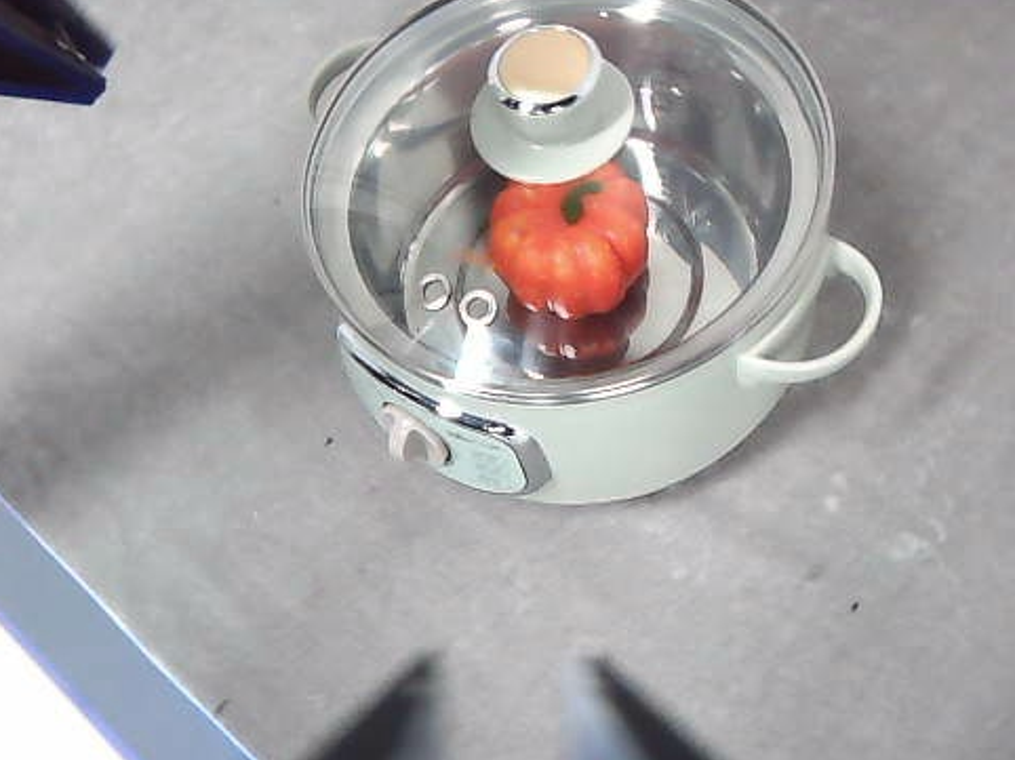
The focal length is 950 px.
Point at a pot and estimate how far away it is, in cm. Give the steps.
Location: (662, 445)
Edges: (335, 306), (834, 159)
Apparent span = sqrt((834 - 335)^2 + (306 - 159)^2) = 520 px
Actual span: about 22.5 cm
Depth = focal length * actual span / apparent span = 950 * 22.5 / 520 = 41.1 cm
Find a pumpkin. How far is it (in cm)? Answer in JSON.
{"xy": [567, 243], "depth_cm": 45.6}
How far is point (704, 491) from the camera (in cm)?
50.9
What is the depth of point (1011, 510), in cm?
48.2
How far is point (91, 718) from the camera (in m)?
0.504
